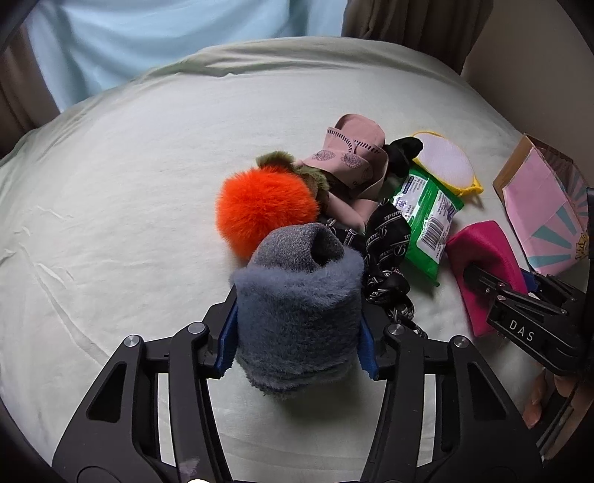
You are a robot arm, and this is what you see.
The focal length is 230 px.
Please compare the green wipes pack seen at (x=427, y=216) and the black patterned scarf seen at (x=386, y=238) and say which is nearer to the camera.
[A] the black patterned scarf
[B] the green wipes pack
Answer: A
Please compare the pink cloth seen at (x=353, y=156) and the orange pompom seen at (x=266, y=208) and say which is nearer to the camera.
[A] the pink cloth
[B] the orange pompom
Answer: B
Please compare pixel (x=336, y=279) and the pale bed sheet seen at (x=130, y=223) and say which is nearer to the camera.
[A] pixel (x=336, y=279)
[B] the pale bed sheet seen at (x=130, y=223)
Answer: A
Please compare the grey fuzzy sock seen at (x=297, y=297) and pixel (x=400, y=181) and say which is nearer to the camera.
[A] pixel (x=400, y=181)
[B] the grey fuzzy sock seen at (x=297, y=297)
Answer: B
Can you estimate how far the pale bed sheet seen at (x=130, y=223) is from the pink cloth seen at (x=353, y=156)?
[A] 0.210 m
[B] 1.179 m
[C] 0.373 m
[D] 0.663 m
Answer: A
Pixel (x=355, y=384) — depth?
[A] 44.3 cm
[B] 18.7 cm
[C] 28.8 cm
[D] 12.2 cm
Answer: D
